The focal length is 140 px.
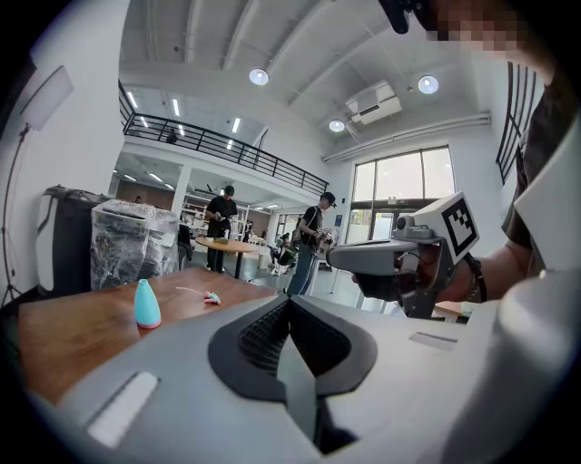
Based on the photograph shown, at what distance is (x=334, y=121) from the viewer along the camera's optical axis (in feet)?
10.816

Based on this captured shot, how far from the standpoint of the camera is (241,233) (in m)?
4.084

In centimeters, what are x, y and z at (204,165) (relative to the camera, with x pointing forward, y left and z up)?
(308.2, 224.5, 165.4)

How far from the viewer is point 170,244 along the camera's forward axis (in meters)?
0.701

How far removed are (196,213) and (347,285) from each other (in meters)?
4.440

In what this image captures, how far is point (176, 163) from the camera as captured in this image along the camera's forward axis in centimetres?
273.1

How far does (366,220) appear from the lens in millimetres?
4307

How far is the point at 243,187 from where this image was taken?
13.613 ft

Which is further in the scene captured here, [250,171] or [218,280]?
[250,171]

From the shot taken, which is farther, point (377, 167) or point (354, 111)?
point (377, 167)

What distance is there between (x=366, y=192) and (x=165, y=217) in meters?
5.155

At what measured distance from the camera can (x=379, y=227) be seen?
3949mm

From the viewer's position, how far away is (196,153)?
2.890 m

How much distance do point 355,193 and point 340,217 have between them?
3.566 ft

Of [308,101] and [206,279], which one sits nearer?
[206,279]

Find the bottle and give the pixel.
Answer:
(146, 303)

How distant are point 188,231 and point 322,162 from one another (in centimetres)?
532.0

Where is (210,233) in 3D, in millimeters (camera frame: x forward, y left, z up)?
(2127, 1353, -90)
